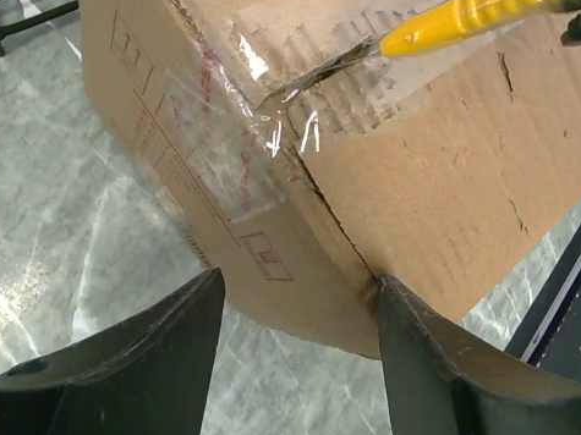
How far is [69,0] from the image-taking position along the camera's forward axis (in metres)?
0.303

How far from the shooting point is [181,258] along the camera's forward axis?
0.310m

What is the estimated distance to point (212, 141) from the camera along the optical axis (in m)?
0.165

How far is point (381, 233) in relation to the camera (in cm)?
14.8

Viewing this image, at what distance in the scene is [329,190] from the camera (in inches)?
5.63

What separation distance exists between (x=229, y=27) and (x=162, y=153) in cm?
9.8

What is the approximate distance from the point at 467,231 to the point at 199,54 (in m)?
0.103

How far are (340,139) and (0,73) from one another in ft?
0.778

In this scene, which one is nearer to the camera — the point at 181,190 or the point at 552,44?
the point at 552,44

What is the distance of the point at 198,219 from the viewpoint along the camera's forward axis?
23.7cm

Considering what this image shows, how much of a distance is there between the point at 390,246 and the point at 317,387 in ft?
0.701

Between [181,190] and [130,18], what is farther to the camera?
[181,190]

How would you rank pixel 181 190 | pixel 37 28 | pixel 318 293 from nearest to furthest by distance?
1. pixel 318 293
2. pixel 181 190
3. pixel 37 28

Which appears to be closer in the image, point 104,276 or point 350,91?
point 350,91

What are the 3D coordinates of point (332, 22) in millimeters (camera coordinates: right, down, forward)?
(13, -60, 147)

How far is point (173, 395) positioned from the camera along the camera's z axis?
103 mm

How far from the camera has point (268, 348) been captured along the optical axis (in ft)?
1.058

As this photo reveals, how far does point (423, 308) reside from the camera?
0.361 feet

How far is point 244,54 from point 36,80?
0.688ft

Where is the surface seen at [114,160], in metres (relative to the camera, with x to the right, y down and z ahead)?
(-0.108, -0.035, 0.302)

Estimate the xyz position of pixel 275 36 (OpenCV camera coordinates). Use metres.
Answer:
(-0.004, -0.053, 0.140)

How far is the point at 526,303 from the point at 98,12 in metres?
0.396

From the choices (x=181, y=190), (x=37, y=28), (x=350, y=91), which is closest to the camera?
(x=350, y=91)
